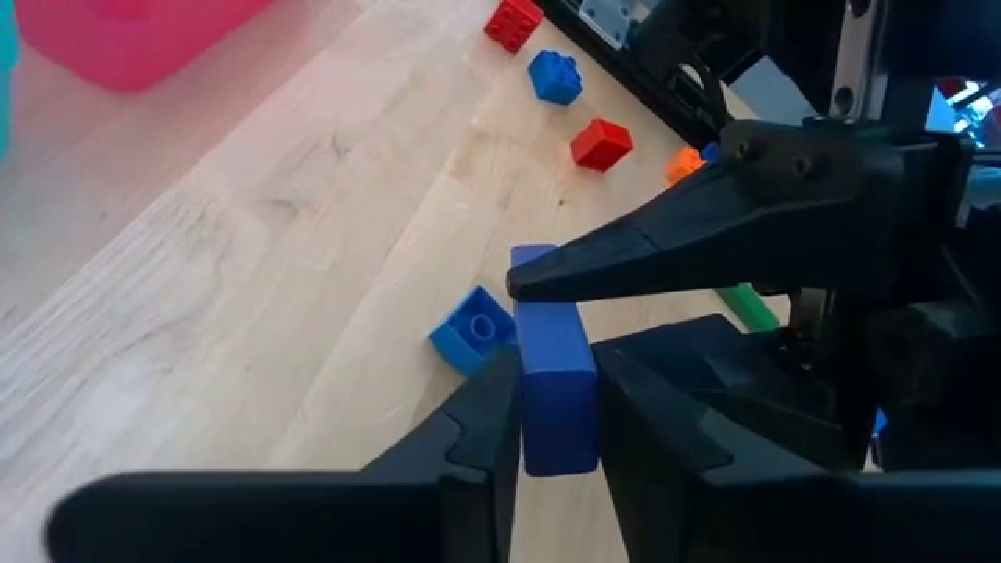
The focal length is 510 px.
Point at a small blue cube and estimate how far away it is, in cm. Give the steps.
Pixel: (554, 72)
Edges: (530, 69), (582, 86)
Span in pixels = sqrt((582 - 530)**2 + (86 - 69)**2) = 55 px
Real span ~ 4.2 cm
Depth = focal length * real span / span in pixels = 510 * 4.2 / 55 = 38.9 cm
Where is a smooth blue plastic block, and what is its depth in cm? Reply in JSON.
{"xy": [557, 360], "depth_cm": 9.7}
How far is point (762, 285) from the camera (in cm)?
11.6
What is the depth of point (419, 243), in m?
0.274
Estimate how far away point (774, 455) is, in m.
0.061
